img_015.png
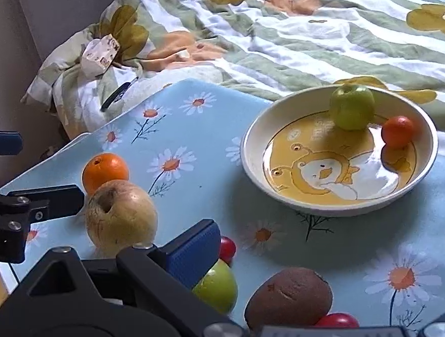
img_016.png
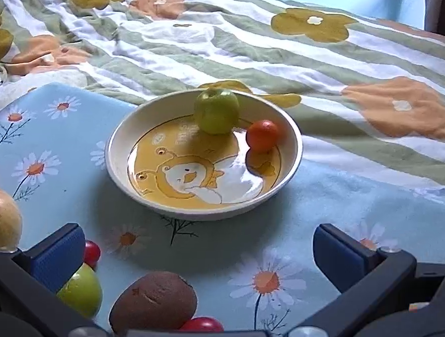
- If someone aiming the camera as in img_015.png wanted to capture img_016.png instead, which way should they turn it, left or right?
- Right.
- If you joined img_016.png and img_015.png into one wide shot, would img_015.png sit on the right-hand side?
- No.
